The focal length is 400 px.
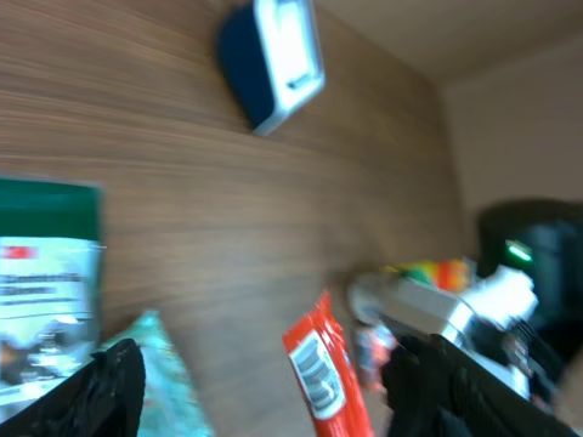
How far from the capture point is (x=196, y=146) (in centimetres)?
36.4

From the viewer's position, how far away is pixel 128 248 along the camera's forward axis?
29.5 centimetres

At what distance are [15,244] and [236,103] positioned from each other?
255 millimetres

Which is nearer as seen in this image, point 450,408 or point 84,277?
point 450,408

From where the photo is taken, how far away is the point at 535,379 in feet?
0.727

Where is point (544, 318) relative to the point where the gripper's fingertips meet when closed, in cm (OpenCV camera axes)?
(15.3, 2.5, 13.9)

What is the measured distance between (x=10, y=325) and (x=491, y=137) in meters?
0.965

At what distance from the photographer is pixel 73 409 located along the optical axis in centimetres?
6.3

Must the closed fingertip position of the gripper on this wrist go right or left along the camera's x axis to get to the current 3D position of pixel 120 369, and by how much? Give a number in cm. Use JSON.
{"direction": "left", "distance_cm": 3.2}

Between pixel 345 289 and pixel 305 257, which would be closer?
pixel 305 257

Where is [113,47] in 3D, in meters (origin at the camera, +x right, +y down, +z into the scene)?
(-0.147, -0.140, 0.319)

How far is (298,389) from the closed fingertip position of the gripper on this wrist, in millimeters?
336

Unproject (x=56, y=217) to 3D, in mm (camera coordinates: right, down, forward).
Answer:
(-152, 0, 249)

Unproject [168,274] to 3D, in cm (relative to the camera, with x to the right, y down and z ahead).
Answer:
(-10.0, 4.6, 31.6)

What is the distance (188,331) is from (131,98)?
19.8cm

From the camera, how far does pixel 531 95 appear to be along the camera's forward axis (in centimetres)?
87.5

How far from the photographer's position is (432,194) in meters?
0.785

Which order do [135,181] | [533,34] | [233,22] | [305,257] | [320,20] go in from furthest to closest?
[533,34], [320,20], [305,257], [233,22], [135,181]

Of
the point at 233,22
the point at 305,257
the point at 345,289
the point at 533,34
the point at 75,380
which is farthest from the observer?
the point at 533,34

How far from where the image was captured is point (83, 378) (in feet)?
0.233

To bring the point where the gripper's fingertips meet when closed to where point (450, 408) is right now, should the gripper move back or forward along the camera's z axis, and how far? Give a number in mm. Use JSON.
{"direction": "back", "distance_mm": 18}

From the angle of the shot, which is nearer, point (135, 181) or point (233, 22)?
point (135, 181)

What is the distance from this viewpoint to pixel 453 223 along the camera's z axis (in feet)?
2.766

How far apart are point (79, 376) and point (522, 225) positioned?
0.764 feet

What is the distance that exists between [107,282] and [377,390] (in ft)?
1.182

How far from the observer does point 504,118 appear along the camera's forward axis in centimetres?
90.3

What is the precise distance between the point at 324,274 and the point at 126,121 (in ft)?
0.901
